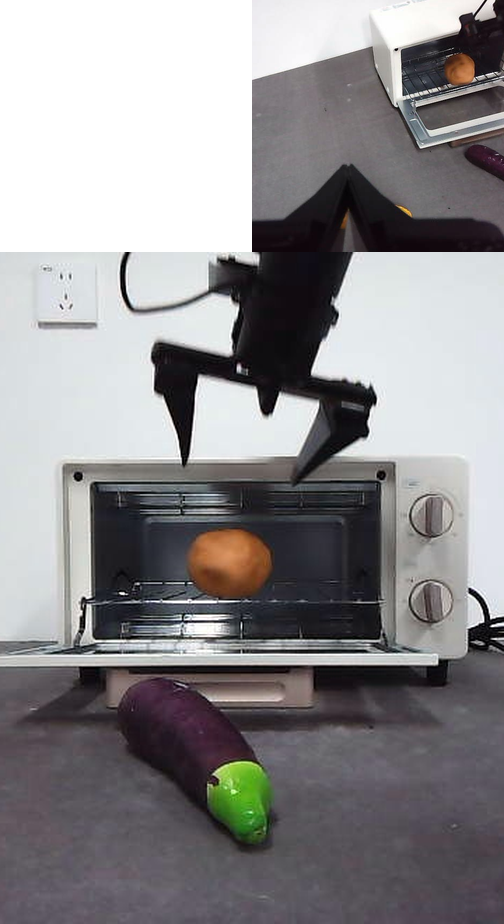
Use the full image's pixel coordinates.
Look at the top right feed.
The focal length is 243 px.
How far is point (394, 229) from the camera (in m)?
0.05
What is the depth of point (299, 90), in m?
0.81
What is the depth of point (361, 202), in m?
0.09
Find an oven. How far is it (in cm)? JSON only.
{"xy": [386, 54], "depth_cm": 56.7}
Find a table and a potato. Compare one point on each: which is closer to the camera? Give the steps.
Table: at (295, 133), depth ≈ 67.3 cm
Potato: at (460, 68), depth ≈ 56.1 cm
Depths: 56.1 < 67.3
Answer: potato
